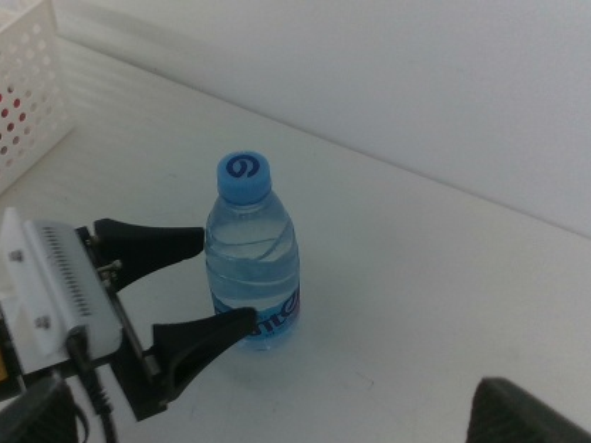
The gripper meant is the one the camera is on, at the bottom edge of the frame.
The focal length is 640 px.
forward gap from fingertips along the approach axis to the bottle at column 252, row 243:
27 centimeters
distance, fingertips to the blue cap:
26 centimeters
